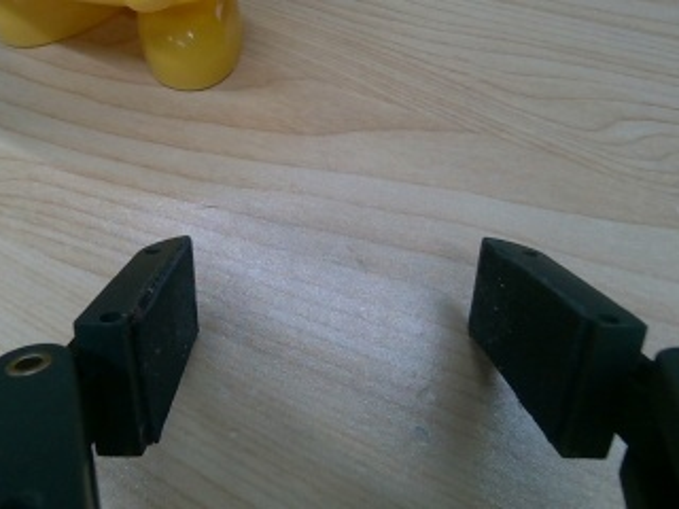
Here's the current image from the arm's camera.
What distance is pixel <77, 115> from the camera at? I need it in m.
0.131
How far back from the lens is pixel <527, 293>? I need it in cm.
7.9
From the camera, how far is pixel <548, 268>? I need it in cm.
8.1
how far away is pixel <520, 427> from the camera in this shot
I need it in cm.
10.0
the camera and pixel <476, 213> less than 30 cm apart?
Yep.
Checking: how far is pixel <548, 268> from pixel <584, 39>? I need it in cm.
12.3
